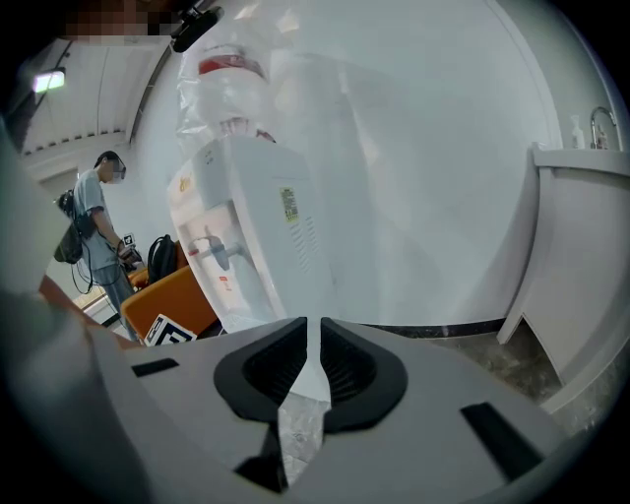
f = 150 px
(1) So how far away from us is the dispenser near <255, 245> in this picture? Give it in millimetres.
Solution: 221 millimetres.
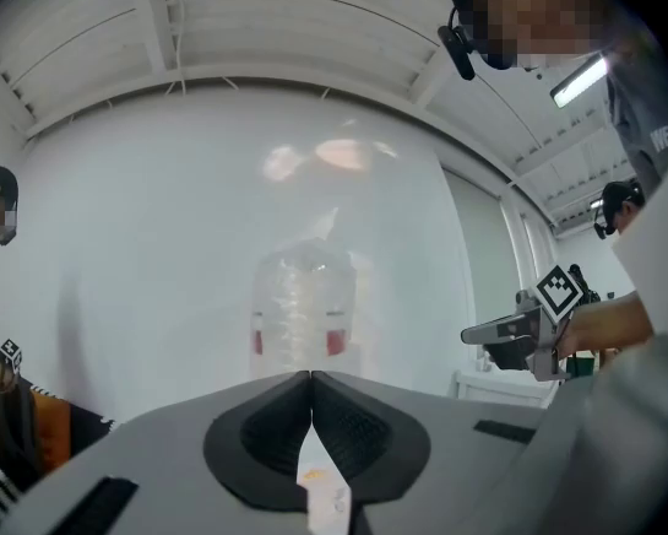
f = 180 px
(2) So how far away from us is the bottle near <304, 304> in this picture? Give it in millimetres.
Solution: 404 millimetres.
